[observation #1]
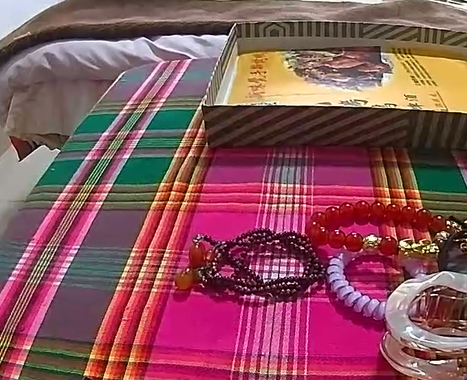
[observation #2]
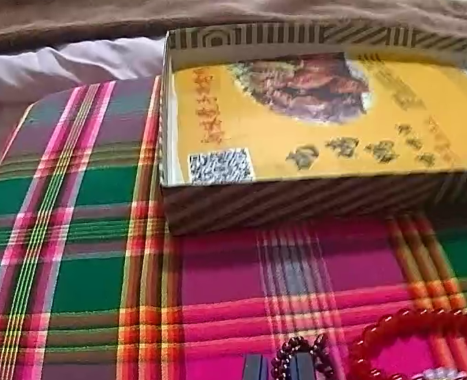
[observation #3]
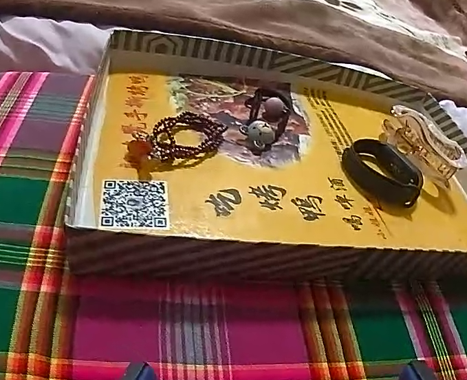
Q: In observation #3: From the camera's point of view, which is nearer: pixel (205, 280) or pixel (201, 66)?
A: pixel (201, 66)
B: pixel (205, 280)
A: B
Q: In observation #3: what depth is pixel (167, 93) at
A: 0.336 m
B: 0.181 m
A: A
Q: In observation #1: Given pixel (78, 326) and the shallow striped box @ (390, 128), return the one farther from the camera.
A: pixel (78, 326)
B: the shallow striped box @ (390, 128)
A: B
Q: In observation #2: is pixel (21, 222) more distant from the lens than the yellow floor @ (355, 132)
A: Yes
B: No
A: B
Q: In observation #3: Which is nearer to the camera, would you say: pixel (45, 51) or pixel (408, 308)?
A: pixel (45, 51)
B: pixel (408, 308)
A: B
